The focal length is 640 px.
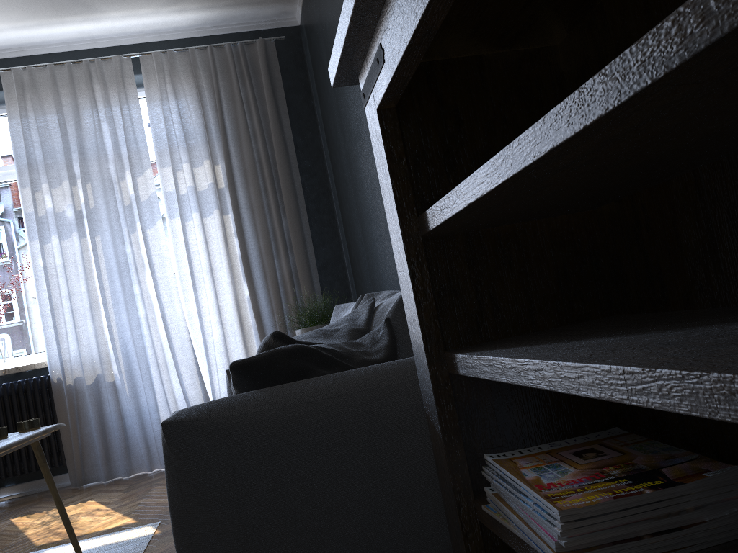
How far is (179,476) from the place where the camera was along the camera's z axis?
1128mm

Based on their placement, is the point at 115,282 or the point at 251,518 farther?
the point at 115,282

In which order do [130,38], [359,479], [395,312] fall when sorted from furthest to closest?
[130,38] > [395,312] > [359,479]

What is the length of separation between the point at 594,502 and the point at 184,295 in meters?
3.89

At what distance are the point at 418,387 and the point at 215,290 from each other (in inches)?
129

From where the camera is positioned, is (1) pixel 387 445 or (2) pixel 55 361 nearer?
(1) pixel 387 445

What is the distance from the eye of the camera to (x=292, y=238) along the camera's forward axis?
4.41m

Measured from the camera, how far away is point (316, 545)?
113cm

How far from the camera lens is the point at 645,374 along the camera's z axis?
0.50 metres

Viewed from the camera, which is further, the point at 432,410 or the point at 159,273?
the point at 159,273

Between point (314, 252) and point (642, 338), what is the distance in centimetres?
400

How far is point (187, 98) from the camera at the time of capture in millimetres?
4403

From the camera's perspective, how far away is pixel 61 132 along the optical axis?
4217 mm

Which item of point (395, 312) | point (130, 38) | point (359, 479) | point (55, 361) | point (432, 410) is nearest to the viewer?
point (432, 410)

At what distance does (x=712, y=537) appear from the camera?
711mm

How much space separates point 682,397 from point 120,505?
11.1 feet

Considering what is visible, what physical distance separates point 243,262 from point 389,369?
322 cm

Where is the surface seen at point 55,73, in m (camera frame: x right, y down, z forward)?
(-2.09, -1.43, 4.27)

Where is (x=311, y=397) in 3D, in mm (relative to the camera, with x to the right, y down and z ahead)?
(-107, 206, 1194)

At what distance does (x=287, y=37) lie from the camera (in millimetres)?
4740

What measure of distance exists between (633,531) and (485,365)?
269 mm

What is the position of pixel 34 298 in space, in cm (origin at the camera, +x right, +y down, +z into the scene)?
(-236, 8, 451)

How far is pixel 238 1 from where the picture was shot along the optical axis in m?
4.37
